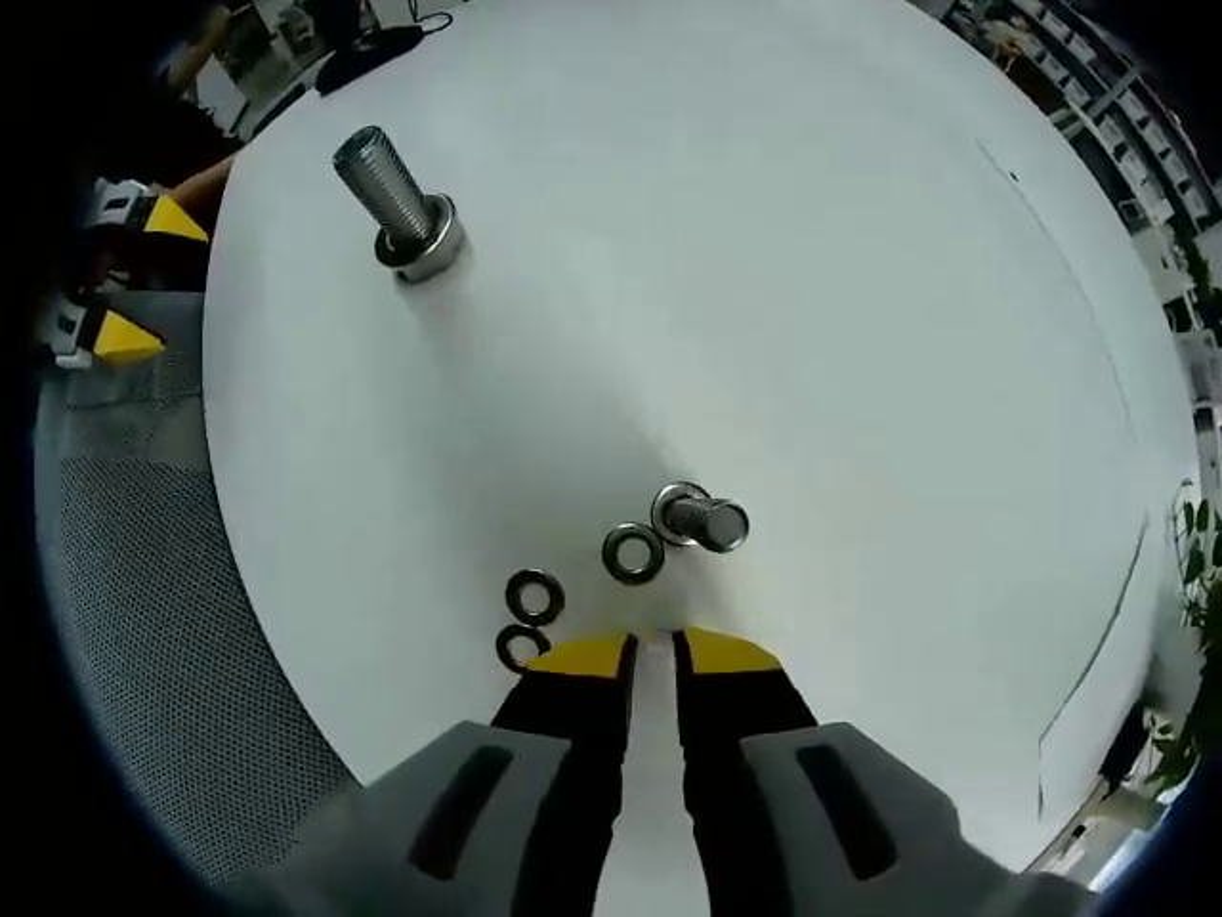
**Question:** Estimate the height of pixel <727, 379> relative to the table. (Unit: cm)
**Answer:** ~0.0 centimetres

